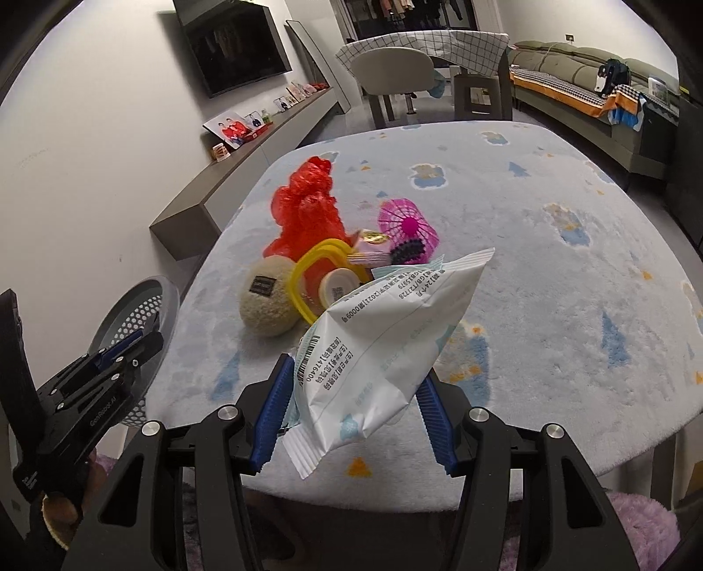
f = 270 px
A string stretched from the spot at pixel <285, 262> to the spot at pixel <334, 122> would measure 297.3 centimeters.
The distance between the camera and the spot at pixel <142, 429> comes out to 5.8 centimeters.
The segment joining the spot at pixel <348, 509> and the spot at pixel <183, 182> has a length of 134.0 centimeters.
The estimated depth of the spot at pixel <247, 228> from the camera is 40.0 centimeters.
